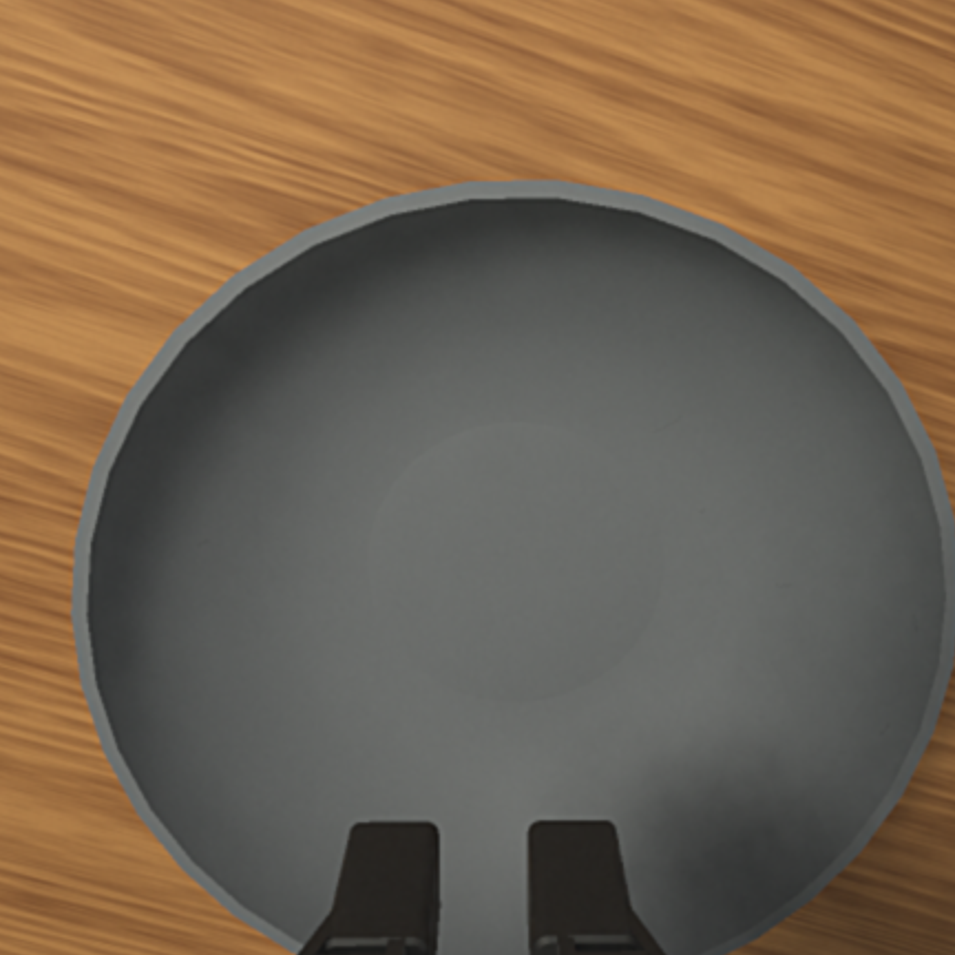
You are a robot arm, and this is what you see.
The gripper should point straight at the spot at 783,898. How far must it move in each in-plane direction? Reply in plain English. Needs 0.064 meters right and 0.066 meters down to point at the spot at 783,898.
Is the gripper currently to the right of the spot at 16,752, so that it must move left? Write 1 for yes and 0 for no. 1
What's the depth to the bowl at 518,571? Reply in plain English. Roughly 0.252 meters from the viewpoint.
Project the fingertip-to-spot at 16,752 vector onto the approach axis: how long is it? Reply in plain English. 0.128 meters in the pointing direction.
How far forward until the jaws are level with the spot at 783,898? Reply in plain English. Approx. 0.083 meters.
